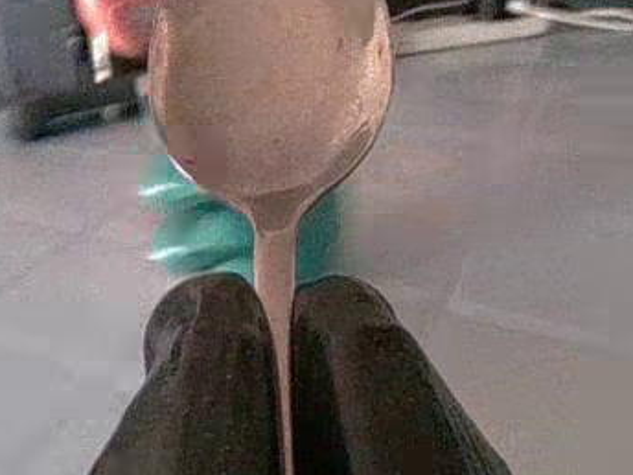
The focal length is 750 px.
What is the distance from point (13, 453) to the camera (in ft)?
0.86

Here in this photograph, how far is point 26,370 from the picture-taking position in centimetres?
31.2

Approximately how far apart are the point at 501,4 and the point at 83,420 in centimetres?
67.8

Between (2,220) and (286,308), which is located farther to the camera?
(2,220)

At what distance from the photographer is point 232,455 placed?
0.06 m

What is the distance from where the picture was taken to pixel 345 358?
74mm

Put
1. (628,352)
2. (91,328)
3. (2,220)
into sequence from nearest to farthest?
(628,352), (91,328), (2,220)

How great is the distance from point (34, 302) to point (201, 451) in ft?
1.11

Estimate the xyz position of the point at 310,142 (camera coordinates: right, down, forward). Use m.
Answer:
(-0.001, -0.015, 0.122)

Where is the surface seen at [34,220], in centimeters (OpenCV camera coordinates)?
(-19.1, -1.2, 48.2)

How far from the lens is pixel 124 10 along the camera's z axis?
66.8 cm

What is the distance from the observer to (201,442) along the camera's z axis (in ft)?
0.21

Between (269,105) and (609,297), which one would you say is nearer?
(269,105)

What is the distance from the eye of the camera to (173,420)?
66mm

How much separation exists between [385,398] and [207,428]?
1.7 centimetres

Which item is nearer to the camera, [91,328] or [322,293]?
[322,293]

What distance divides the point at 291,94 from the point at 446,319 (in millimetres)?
212

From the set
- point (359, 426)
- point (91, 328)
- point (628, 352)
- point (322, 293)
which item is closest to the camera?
point (359, 426)

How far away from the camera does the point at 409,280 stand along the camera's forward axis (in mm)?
350

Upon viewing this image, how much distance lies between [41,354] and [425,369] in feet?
0.94

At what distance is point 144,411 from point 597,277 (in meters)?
0.31

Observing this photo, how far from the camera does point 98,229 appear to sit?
453 mm

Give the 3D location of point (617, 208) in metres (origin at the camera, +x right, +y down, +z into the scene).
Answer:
(0.154, -0.015, 0.405)
